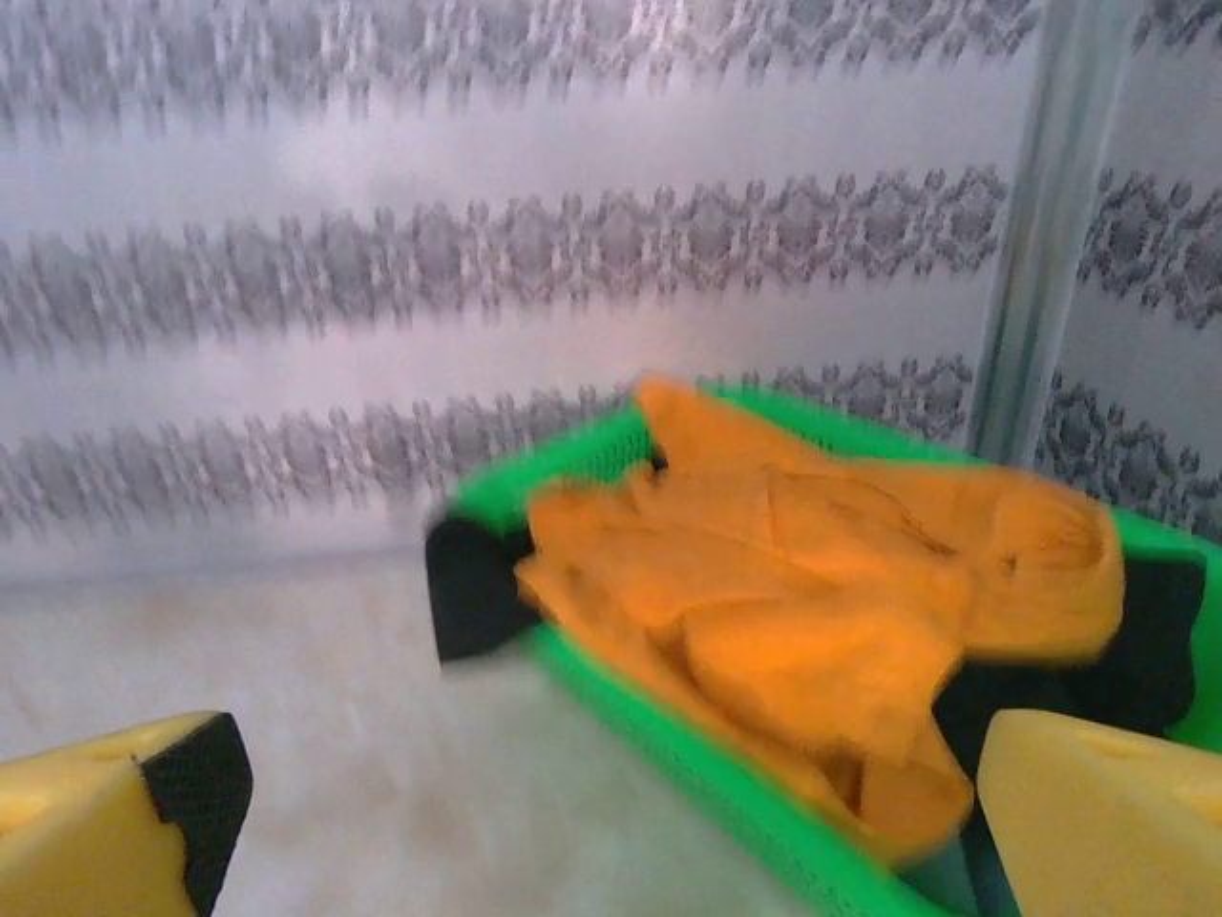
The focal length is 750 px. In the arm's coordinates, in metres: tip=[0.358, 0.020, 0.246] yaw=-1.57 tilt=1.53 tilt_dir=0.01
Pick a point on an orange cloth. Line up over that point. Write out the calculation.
Orange cloth: at (795, 593)
Going straight down, the gripper lands: below the picture
Gap right in the picture ~ 0.071 m
Gap up in the picture ~ 0.195 m
Picture right, in the arm's axes = (cos(yaw), sin(yaw)) = (cos(-1.57), sin(-1.57)) = (0.001, -1.000)
Picture up, in the arm's axes = (-sin(yaw), cos(yaw)) = (1.000, 0.001)
Move = gap right * picture right + gap up * picture up = 0.071 * (0.001, -1.000) + 0.195 * (1.000, 0.001) = (0.195, -0.071) m
Goal = tip + move = (0.358, 0.020) + (0.195, -0.071) = (0.553, -0.051) m
Distance to move = sqrt(0.195**2 + (-0.071)**2) = 0.208 m
Lined up already (within 0.02 m)? 0.208 >= 0.02, so no
